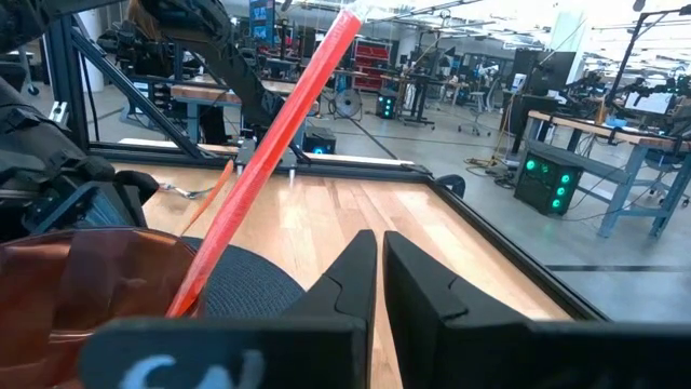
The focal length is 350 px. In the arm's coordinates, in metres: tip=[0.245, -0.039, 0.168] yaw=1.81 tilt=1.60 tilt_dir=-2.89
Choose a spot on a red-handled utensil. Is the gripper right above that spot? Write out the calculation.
Red-handled utensil: pixel (280, 129)
Where the gripper would land: below the image
Error right in the image: about -0.033 m
Error up in the image: about -0.001 m
Image right, in the arm's axes = (cos(yaw), sin(yaw)) = (cos(1.81), sin(1.81)) = (-0.237, 0.972)
Image up, in the arm's axes = (-sin(yaw), cos(yaw)) = (-0.972, -0.237)
Move = error right * image right + error up * image up = -0.033 * (-0.237, 0.972) + (-0.001) * (-0.972, -0.237) = (0.009, -0.032) m
Target = tip + move = (0.245, -0.039) + (0.009, -0.032) = (0.254, -0.071) m
Length of the move = sqrt(0.009^2 + (-0.032)^2) = 0.033 m
Lined up (within 0.02 m)? 0.033 >= 0.02, so no
